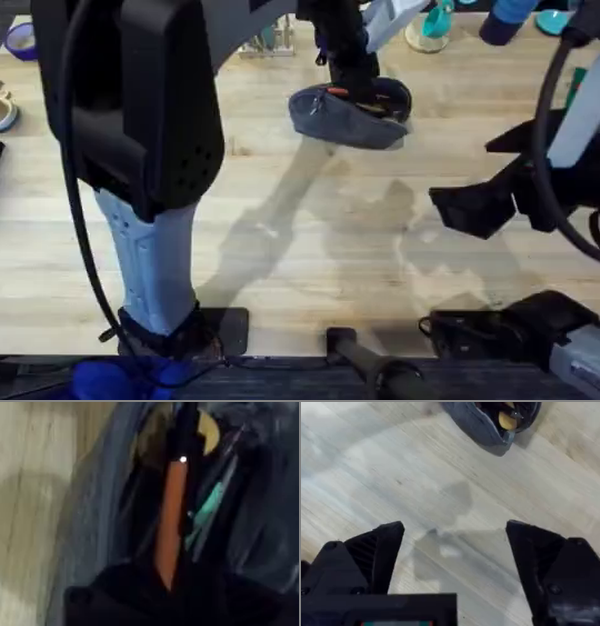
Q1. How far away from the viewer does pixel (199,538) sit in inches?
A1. About 10.7 inches

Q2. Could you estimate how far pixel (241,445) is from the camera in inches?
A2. About 10.4 inches

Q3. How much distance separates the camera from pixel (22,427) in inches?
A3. About 10.9 inches

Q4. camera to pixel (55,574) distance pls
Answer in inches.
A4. About 11.2 inches

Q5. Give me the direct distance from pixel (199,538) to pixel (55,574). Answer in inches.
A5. About 3.5 inches

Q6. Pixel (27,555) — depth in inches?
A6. About 11.3 inches

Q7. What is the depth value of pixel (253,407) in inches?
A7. About 10.1 inches

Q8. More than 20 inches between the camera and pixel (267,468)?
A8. No

